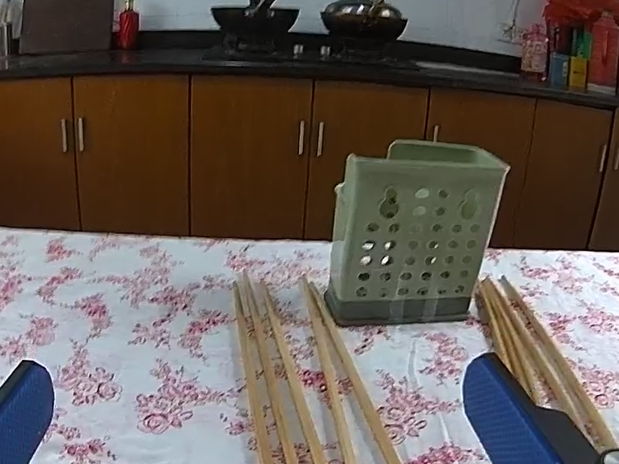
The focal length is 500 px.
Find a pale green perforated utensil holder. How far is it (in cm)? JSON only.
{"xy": [414, 211], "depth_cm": 36.9}
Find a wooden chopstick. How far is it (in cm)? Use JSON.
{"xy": [244, 344], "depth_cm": 36.8}
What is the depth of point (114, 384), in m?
0.318
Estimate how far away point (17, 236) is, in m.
0.526
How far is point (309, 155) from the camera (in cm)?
156.0
